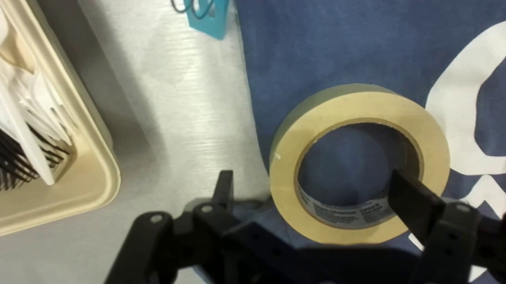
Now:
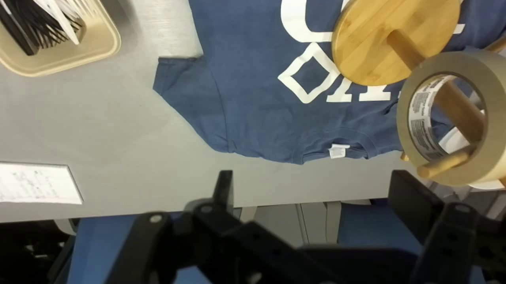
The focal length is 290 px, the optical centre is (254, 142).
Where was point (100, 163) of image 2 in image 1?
out of view
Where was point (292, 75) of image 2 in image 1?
hidden
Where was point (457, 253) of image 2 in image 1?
on the gripper
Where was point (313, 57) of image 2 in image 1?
[485, 202]
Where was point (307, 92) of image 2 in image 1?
hidden
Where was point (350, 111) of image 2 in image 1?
out of view
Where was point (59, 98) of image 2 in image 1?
[31, 262]
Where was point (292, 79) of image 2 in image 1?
hidden
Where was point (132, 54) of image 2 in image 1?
[149, 195]
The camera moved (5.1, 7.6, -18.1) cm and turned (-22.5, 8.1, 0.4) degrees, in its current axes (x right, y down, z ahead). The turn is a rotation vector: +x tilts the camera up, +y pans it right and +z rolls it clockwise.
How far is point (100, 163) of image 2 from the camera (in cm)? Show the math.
Match in image 1: out of view, so can't triangulate
Depth by eye: about 56.0 cm
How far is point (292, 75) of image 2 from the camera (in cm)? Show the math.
Match in image 1: hidden, so can't triangulate
Depth by eye: about 43.8 cm
